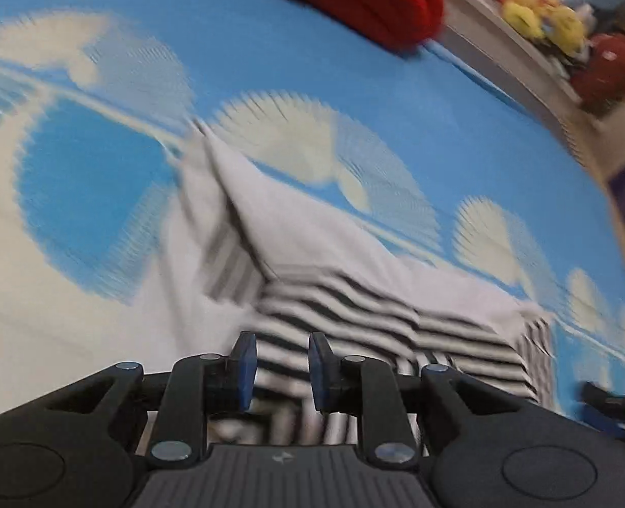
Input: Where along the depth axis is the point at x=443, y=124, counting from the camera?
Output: 0.573 m.
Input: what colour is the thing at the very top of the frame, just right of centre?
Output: It's red.
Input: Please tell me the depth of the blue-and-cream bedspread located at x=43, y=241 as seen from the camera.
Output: 0.209 m.
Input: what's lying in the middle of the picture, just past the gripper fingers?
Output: a striped piece of clothing or fabric
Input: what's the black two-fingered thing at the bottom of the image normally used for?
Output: gripping and picking things up
